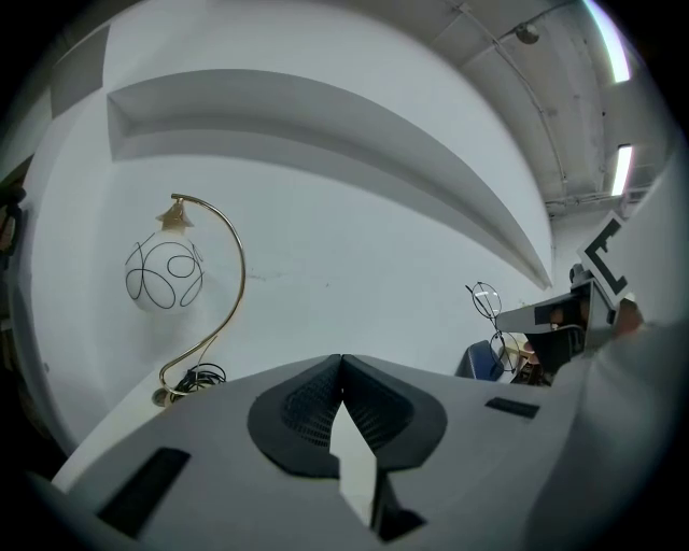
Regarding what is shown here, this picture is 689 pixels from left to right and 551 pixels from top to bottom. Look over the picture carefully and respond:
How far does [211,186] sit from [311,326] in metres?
0.421

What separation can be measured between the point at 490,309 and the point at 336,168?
41.71 inches

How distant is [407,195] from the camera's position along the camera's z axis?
48.9cm

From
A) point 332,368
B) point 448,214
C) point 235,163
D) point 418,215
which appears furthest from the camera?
point 448,214

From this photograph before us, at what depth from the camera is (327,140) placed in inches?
15.25

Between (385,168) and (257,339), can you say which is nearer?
(257,339)

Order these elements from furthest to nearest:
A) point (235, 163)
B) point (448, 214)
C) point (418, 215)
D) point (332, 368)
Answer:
point (448, 214), point (418, 215), point (235, 163), point (332, 368)

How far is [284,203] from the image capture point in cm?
35.8

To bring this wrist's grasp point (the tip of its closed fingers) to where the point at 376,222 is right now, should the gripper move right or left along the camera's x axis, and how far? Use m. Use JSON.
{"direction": "right", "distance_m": 0.087}

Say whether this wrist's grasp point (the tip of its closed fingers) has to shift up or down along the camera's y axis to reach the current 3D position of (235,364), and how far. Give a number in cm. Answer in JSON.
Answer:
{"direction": "down", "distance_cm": 15.8}

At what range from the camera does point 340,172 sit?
405mm

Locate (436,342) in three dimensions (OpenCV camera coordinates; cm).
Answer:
(36.6, 26.0, 56.0)

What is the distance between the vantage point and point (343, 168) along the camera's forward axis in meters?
0.408

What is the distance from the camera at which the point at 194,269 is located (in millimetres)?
289

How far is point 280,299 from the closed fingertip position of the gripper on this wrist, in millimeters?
294

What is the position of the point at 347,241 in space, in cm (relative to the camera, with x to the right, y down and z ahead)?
(1.1, -9.1, 41.7)

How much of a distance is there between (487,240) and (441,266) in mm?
472

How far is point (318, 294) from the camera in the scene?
0.393 metres

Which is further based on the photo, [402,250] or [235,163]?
[402,250]

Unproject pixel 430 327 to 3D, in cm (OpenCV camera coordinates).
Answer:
(31.9, 18.8, 54.0)

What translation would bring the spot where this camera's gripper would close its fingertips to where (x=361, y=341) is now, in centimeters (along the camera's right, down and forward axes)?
(4.3, 13.1, 32.8)

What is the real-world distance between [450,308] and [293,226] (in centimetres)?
64.3

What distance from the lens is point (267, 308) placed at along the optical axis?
13.81 inches

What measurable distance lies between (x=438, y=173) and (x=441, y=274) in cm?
37.1

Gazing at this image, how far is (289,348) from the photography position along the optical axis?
0.368 m

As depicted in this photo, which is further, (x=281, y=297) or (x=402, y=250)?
(x=402, y=250)

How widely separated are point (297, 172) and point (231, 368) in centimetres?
51.3
